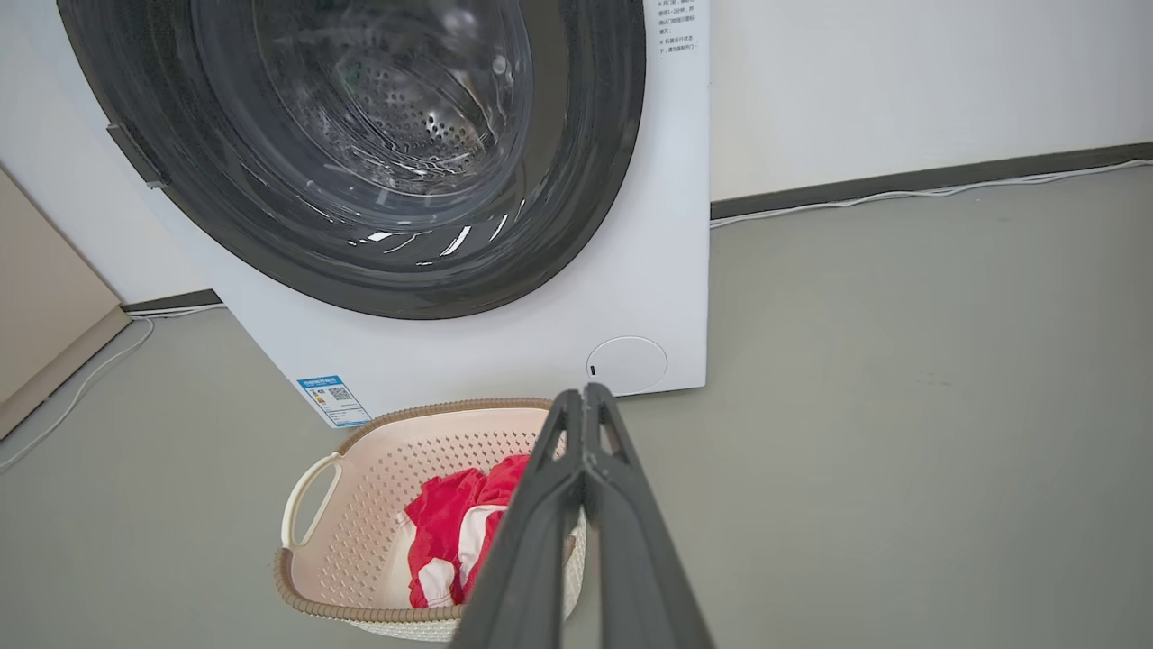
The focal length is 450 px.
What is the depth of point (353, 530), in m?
0.528
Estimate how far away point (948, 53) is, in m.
0.833
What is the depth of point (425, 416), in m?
0.567
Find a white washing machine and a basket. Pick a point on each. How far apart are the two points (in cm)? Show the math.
White washing machine: at (418, 163), depth ≈ 50.1 cm
Basket: at (338, 571), depth ≈ 48.6 cm
Difference across the image ≈ 46.4 cm
Depth difference = 50.1 - 48.6 = 1.5 cm
Straight-line distance = √(difference across the image² + depth difference²) = √(46.4² + 1.5²) = 46.4 cm
